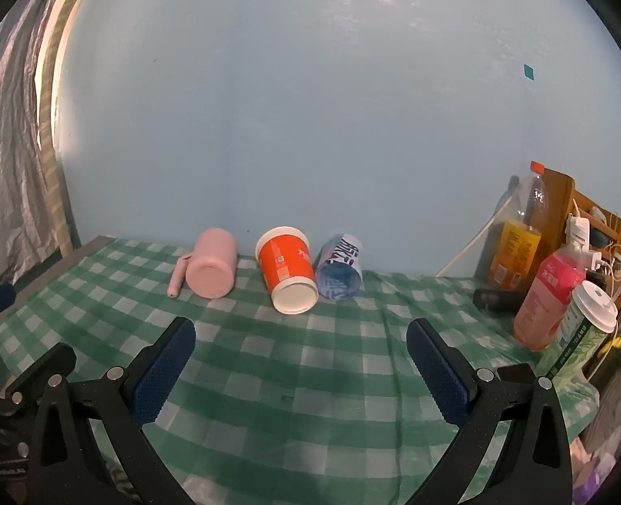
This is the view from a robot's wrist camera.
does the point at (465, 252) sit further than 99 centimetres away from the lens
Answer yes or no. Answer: No
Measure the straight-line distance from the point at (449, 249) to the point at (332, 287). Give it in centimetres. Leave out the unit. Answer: 26.2
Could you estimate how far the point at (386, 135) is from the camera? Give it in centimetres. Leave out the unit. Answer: 36.6
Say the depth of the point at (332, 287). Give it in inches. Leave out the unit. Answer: 14.4
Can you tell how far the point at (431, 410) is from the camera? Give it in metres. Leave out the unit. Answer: 0.201
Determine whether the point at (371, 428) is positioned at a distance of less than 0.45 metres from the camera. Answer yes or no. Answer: Yes
